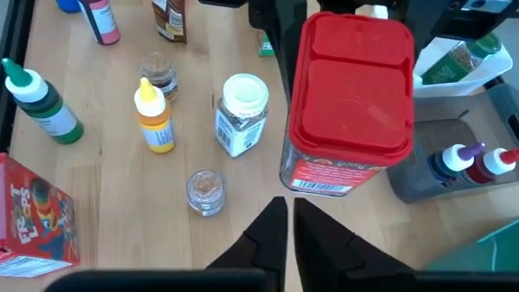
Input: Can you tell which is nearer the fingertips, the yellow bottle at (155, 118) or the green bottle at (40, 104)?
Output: the yellow bottle
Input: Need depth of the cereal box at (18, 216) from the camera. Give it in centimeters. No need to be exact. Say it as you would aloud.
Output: twenty-one centimetres
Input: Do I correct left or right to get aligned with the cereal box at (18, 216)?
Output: left
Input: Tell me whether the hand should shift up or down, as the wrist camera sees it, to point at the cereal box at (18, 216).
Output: down
